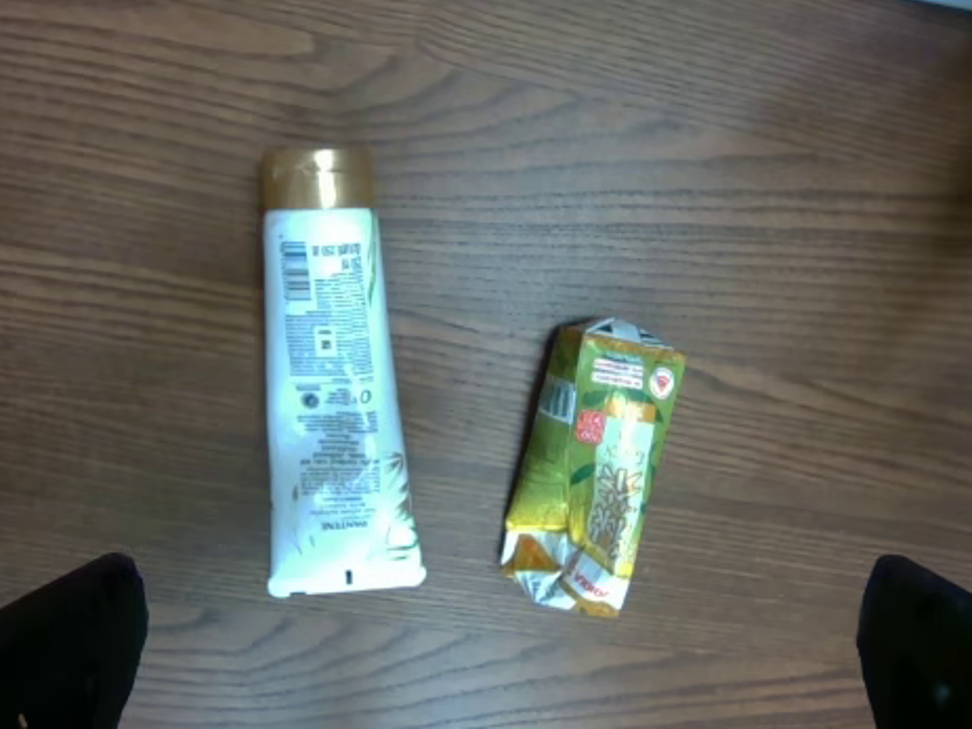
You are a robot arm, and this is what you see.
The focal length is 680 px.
The arm's lateral step to align the jaws with the barcode @ <292, 248> is 0.083 meters left.
Measured from the camera, the barcode @ <292, 248> is 0.291 meters away.
In this image, the depth of the white tube @ <345, 530> is roughly 0.324 meters.
The white tube @ <345, 530> lies to the gripper's left.
